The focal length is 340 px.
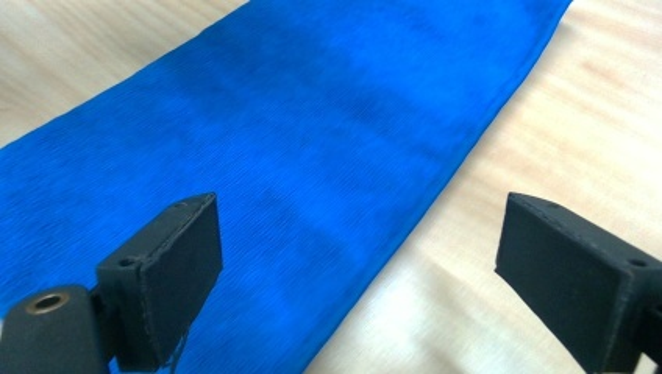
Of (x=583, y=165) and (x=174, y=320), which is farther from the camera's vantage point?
(x=583, y=165)

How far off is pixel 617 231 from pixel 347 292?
113mm

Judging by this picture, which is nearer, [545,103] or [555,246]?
[555,246]

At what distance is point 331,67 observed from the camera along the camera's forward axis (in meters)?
0.181

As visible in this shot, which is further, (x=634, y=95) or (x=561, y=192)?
(x=634, y=95)

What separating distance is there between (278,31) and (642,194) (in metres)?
0.195

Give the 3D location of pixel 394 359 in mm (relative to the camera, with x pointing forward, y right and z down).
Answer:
(115, 22, 59)

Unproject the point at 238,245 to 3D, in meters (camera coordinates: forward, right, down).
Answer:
(0.135, -0.037, 0.023)

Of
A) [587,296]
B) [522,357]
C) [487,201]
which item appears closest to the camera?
[587,296]

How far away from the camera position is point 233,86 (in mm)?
175

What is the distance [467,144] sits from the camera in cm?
15.5

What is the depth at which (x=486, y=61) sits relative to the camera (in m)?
0.182

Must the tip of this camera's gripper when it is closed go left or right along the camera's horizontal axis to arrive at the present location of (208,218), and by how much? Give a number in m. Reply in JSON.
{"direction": "left", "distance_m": 0.041}

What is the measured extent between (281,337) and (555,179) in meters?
0.133

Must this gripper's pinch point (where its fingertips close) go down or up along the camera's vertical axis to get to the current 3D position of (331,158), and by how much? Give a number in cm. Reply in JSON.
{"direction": "up", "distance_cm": 1.9}

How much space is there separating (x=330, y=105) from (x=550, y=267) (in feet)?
0.395

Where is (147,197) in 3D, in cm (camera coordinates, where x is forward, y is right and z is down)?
(14.3, -7.7, 0.4)

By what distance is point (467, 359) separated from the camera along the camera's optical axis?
0.378ft

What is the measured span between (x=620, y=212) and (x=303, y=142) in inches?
5.46

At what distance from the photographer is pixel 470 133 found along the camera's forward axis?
15.9 centimetres

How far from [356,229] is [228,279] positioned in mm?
53

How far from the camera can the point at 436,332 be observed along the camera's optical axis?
11.9cm

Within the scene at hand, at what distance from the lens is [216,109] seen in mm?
168

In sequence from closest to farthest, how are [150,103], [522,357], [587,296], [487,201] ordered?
[587,296] → [522,357] → [487,201] → [150,103]

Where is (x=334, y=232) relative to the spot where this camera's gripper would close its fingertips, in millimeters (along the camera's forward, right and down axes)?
(24, -7, 12)

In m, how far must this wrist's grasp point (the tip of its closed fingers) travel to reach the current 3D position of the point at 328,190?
0.035

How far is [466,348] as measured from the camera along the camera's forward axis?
11.7cm
